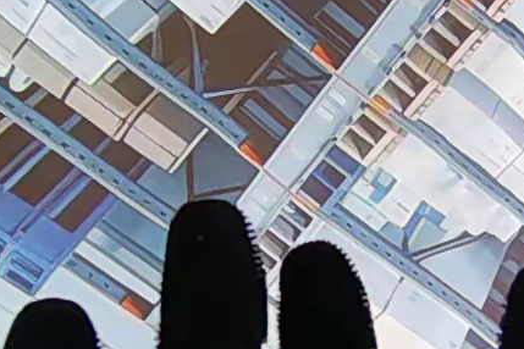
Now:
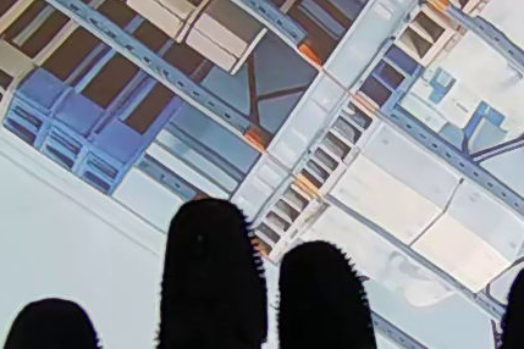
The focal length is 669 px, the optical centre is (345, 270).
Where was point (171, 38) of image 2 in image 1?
[109, 136]
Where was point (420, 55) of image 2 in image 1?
[362, 156]
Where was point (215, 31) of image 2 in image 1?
[155, 130]
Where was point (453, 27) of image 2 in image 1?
[394, 129]
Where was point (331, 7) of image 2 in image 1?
[274, 109]
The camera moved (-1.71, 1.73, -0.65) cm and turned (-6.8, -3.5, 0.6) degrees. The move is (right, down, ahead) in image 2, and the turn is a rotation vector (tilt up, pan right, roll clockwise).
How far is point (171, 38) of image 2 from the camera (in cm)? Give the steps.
In image 1: (109, 136)
Lens distortion: small
With the camera's turn undone = (109, 136) rotated by (6.8, 3.5, -0.6) degrees = (146, 57)
Parallax in x = 146 − 171 = -25 px
Pixels from centre = 146 − 345 = -199 px
Depth = (focal length × move right − pixels from centre × move ahead) / parallax = (669 × (-1.71) − (-199) × (-0.65)) / (-25) = (-1143.99 − 129.35) / (-25) = -1273.34 / (-25) = 50.9 cm
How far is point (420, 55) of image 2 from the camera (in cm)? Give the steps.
In image 1: (362, 156)
Lens distortion: small
With the camera's turn undone = (362, 156) rotated by (6.8, 3.5, -0.6) degrees = (402, 71)
Parallax in x = 402 − 420 = -18 px
Pixels from centre = 402 − 345 = 57 px
Depth = (focal length × move right − pixels from centre × move ahead) / parallax = (669 × (-1.71) − 57 × (-0.65)) / (-18) = (-1143.99 − (-37.05)) / (-18) = -1106.94 / (-18) = 61.5 cm
